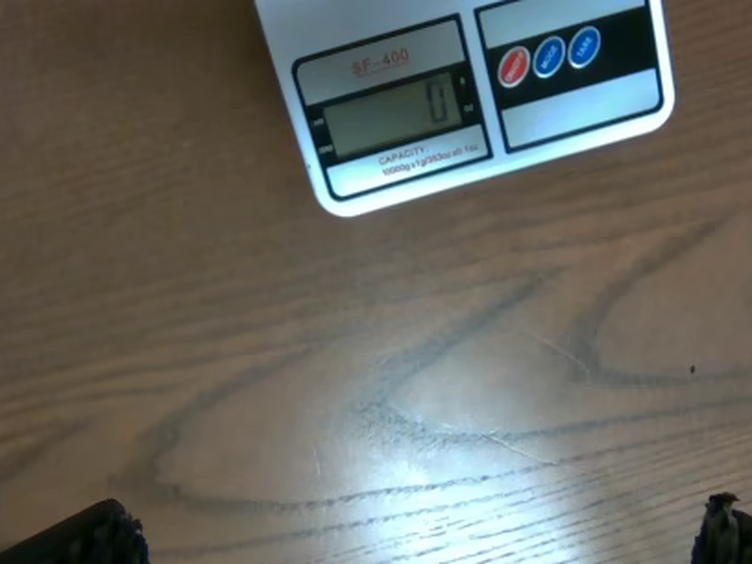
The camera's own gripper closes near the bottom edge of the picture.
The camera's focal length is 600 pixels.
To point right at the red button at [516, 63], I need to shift 3.7 centimetres to the right and 6.4 centimetres up.
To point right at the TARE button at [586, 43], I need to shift 6.4 centimetres to the right and 7.1 centimetres up.
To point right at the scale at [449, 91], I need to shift 1.1 centimetres to the right and 5.4 centimetres up.
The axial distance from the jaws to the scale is 18.2 centimetres.
